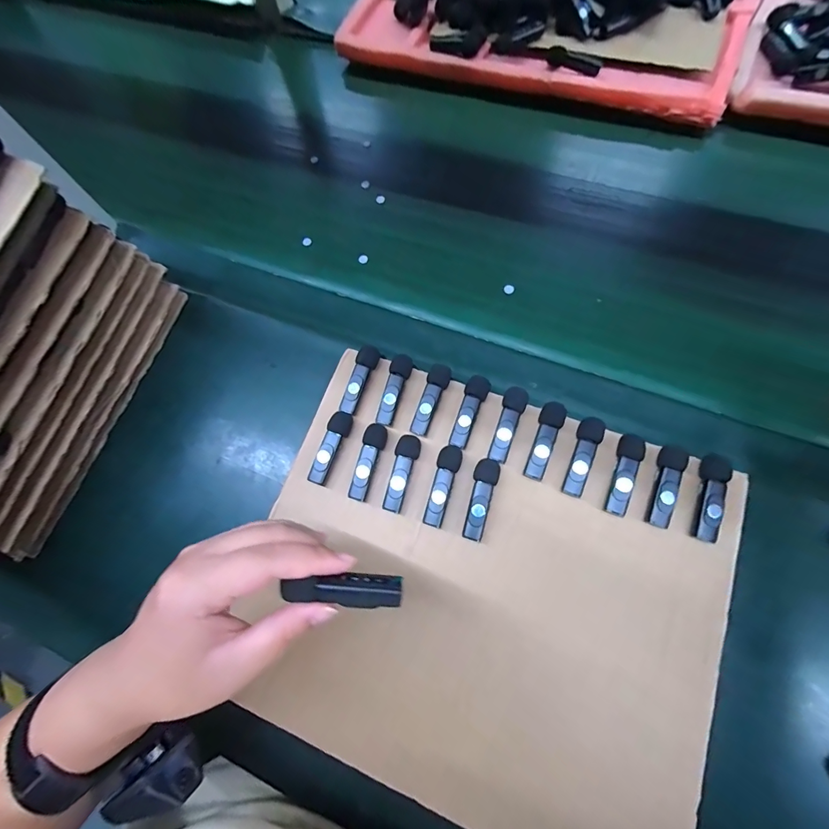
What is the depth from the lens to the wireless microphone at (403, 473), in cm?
33.4
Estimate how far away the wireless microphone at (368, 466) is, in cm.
34.0
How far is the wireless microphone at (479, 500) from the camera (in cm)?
32.0
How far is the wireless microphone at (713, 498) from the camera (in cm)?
30.3
